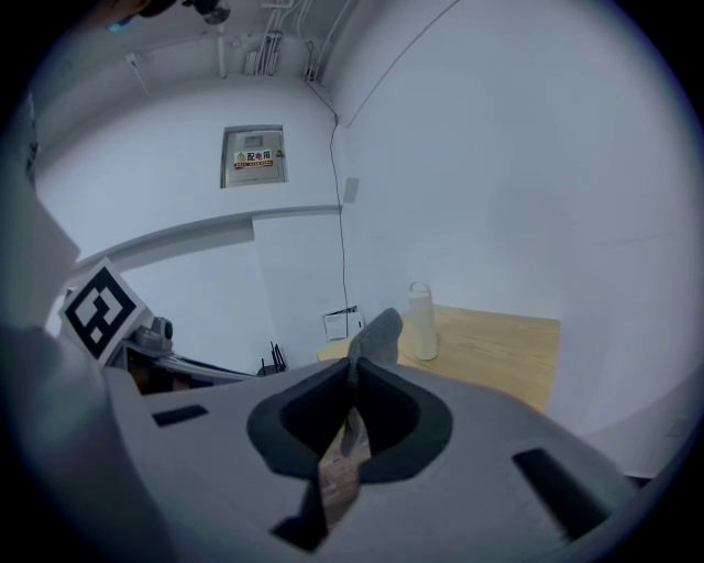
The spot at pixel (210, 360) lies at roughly 0.912 meters from the camera.
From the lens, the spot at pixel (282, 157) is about 1.051 meters away.
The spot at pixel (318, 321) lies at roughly 1.194 meters from the camera.
